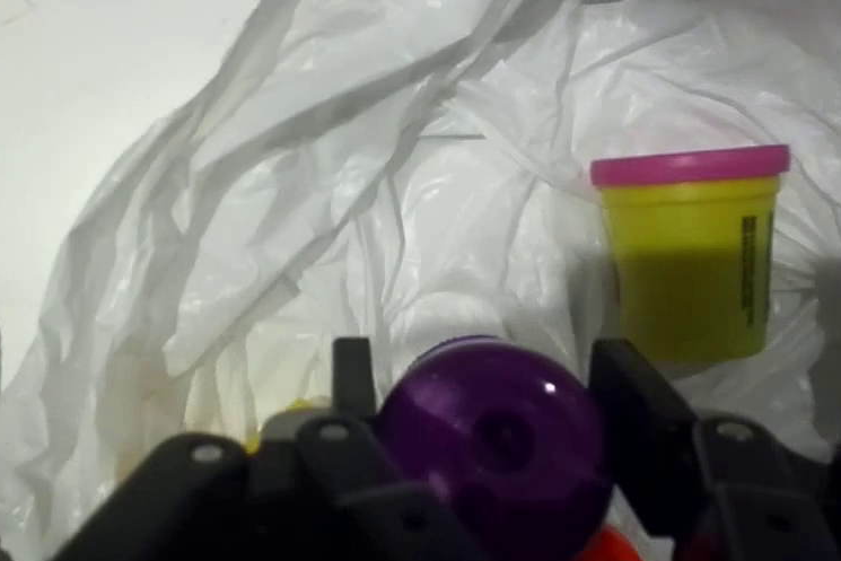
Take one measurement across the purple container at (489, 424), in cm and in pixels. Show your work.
True size ~ 4.4 cm
Opposite edges: (418, 358), (597, 528)
Apparent size = sqrt((597 - 418)**2 + (528 - 358)**2) = 247 px
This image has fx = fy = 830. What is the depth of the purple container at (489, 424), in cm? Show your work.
Depth = focal length * true size / apparent size = 830 * 4.4 / 247 = 14.8 cm
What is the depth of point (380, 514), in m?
0.098
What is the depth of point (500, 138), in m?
0.251
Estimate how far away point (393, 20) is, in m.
0.226
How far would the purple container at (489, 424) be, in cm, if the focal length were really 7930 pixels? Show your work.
Depth = focal length * true size / apparent size = 7930 * 4.4 / 247 = 141.3 cm
